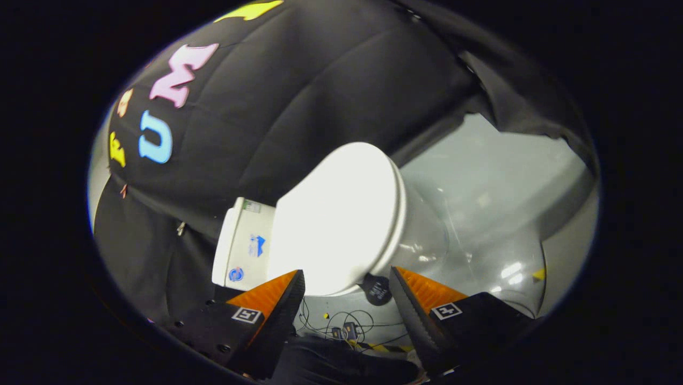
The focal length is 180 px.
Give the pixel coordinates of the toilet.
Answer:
[422, 235]

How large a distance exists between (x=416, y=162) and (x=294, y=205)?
56.6 centimetres

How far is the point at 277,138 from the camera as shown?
65.2cm

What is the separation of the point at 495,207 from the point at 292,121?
0.795 meters

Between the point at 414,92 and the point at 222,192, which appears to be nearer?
the point at 414,92

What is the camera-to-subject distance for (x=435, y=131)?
654 millimetres

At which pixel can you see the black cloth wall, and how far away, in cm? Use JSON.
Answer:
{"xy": [299, 90], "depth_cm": 50.2}

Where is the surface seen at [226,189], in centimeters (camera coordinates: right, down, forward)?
(-63.5, -2.5, 82.4)

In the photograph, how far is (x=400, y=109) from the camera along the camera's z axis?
23.02 inches

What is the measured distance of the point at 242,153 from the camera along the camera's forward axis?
2.228 feet

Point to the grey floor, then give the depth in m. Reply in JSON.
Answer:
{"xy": [481, 176], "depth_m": 0.477}

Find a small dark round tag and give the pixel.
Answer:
[376, 290]

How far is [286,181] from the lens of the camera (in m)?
0.838

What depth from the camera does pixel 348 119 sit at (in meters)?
0.615

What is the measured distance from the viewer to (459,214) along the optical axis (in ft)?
1.670

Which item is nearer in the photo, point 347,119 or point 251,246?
point 251,246

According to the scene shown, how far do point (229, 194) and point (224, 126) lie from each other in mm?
471

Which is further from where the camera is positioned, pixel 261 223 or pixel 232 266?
pixel 261 223

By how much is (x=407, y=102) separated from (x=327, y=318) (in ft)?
3.913

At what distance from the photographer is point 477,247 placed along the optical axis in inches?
16.20

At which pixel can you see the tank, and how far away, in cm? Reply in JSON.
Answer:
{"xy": [243, 240], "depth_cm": 49.5}

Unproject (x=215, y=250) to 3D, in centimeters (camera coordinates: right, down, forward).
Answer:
(-97.3, 49.5, 102.0)
